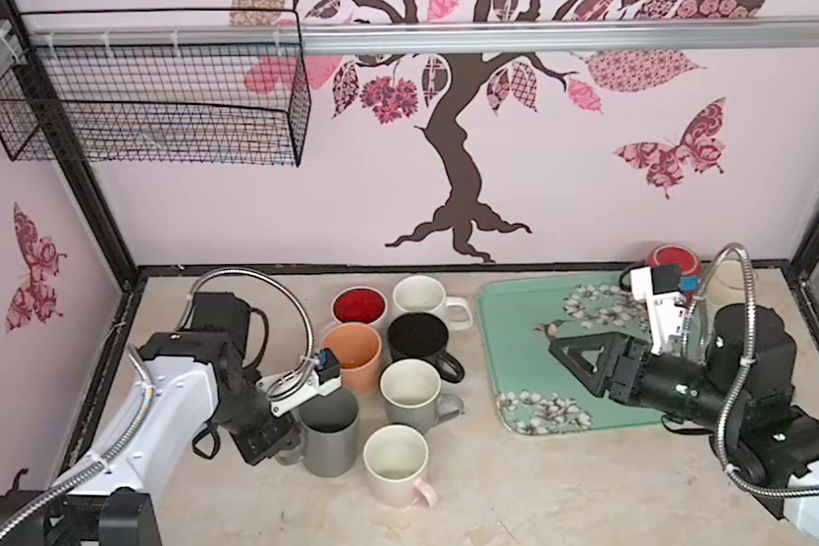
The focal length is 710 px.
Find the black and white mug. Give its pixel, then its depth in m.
(411, 336), 1.016 m
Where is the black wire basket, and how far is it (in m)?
(232, 84), 0.961 m
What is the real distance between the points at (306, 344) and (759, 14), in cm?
74.2
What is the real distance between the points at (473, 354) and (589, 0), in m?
0.524
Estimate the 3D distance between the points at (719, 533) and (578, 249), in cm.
53.4
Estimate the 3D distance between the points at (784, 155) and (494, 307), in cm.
52.6
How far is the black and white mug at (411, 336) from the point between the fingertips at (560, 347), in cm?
30.1
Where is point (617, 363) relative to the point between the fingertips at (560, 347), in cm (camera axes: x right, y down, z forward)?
4.0, 1.5, -8.3
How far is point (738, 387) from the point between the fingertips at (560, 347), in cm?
20.6
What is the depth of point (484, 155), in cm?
111.9
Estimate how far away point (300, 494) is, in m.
0.964
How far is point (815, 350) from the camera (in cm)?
113.1
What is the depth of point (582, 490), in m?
0.971
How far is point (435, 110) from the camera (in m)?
1.061
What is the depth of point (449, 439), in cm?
102.1
